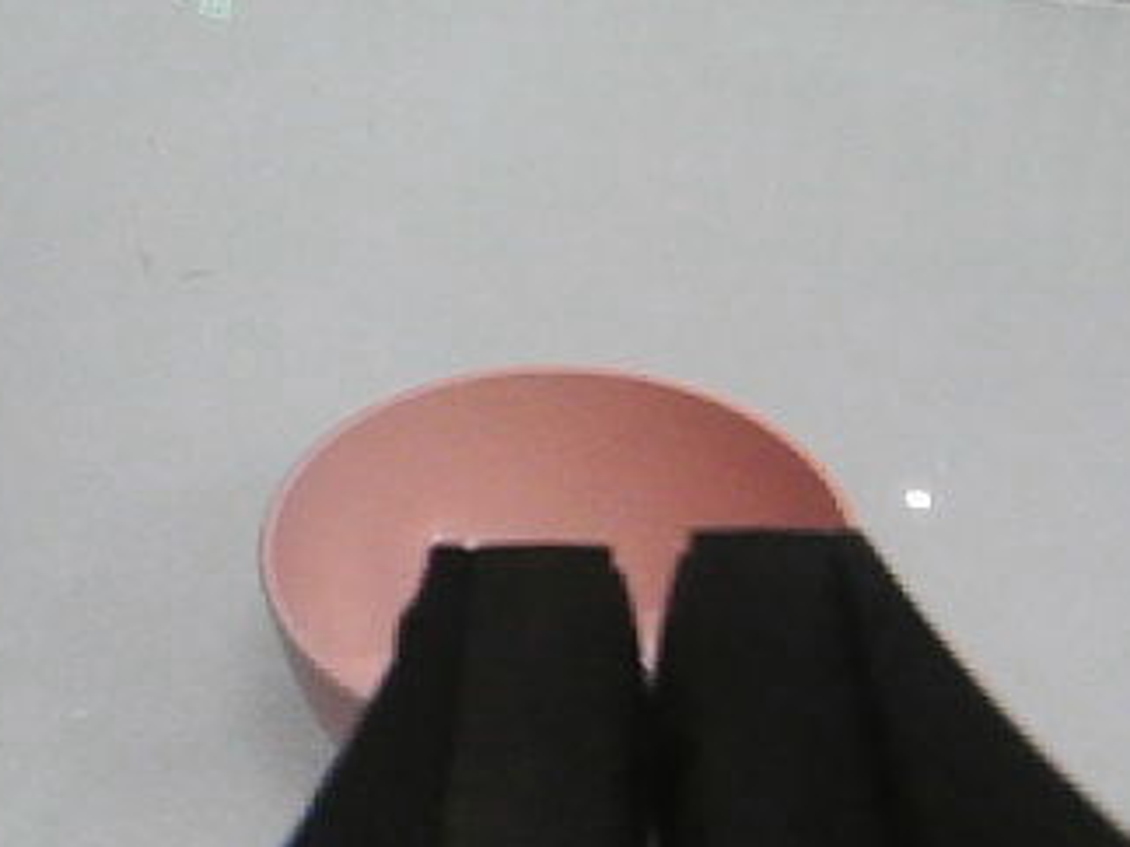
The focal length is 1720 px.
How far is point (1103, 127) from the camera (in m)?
0.757
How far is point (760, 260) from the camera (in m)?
0.635
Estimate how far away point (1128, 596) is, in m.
0.476
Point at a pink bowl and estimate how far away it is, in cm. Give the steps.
Position in the image: (624, 463)
Edge pixels: (268, 587), (809, 455)
Span in the image = √((809 − 268)² + (587 − 455)²) = 557 px
True span ≈ 13.4 cm
Depth = focal length × true span / span in the image = 1720 × 13.4 / 557 = 41.4 cm
